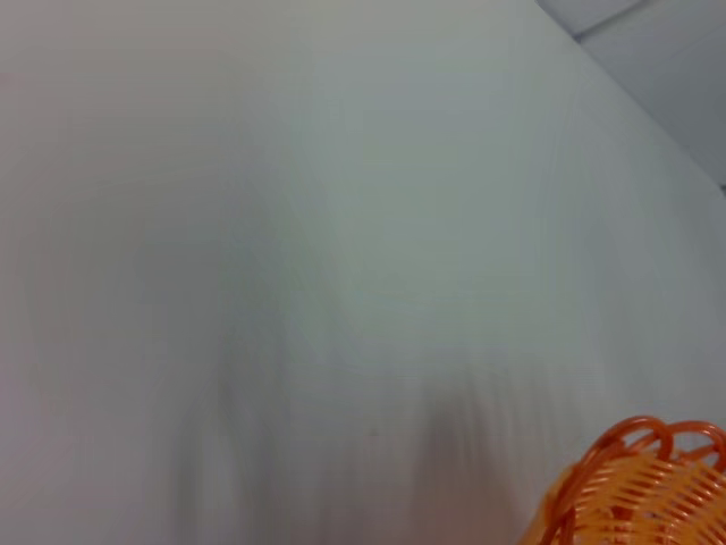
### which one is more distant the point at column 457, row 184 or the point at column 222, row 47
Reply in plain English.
As for the point at column 457, row 184 and the point at column 222, row 47, the farther away is the point at column 457, row 184.

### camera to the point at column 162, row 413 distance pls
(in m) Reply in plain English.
From where the picture was taken, the point at column 162, row 413 is about 0.159 m away.

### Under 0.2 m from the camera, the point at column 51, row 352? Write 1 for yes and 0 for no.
1

